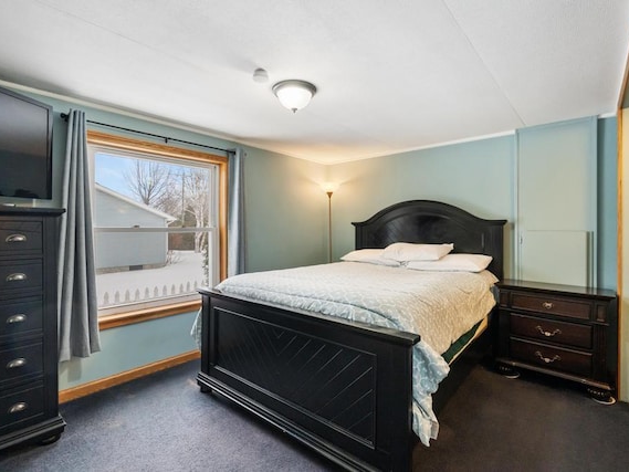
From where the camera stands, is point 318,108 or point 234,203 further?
point 234,203

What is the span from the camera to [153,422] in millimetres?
2213

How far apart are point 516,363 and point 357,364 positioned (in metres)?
1.87

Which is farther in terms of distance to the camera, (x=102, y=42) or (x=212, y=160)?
(x=212, y=160)

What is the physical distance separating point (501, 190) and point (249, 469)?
10.8 feet

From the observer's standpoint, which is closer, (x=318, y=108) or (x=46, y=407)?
(x=46, y=407)

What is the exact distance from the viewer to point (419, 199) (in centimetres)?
397

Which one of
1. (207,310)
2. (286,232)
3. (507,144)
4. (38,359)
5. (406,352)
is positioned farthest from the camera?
(286,232)

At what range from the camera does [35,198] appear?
7.29 ft

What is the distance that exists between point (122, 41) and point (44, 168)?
109 centimetres

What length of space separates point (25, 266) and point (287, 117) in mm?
2171

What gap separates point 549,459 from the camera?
6.01 feet

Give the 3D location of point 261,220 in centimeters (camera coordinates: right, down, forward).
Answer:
(-63, -18, 394)

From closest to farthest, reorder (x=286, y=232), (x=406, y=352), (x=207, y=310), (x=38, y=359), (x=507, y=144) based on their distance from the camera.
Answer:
(x=406, y=352) → (x=38, y=359) → (x=207, y=310) → (x=507, y=144) → (x=286, y=232)

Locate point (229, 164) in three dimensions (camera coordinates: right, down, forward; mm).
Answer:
(-910, -768, 3556)

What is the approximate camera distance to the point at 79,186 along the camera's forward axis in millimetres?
2501

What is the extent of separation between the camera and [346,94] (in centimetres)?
246

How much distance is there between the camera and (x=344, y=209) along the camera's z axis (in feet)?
15.5

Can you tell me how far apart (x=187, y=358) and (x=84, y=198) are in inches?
68.4

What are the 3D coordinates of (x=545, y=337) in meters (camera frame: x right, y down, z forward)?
(1.88, 0.83, 2.70)

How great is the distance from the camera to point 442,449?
1.91m

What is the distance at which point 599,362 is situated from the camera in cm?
246

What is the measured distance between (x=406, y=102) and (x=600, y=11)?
124 cm
